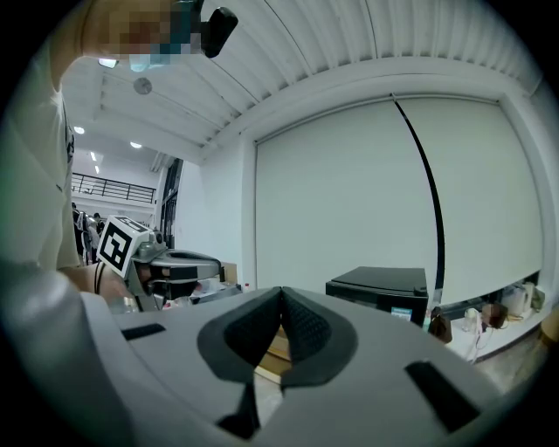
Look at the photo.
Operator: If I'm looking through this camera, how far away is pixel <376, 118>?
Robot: 0.93 m.
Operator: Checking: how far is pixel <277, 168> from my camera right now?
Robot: 1.46 m.
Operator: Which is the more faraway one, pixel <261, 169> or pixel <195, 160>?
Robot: Pixel <195, 160>.
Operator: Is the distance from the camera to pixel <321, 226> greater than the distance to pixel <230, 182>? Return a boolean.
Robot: False
